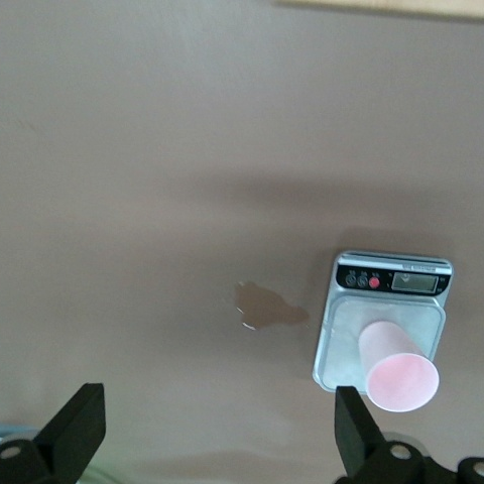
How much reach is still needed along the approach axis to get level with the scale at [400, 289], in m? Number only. 0.315
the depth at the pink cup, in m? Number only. 0.415
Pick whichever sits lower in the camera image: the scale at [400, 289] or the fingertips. the fingertips
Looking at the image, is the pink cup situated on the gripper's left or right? right
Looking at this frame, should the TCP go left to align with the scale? no
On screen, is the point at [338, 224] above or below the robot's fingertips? above
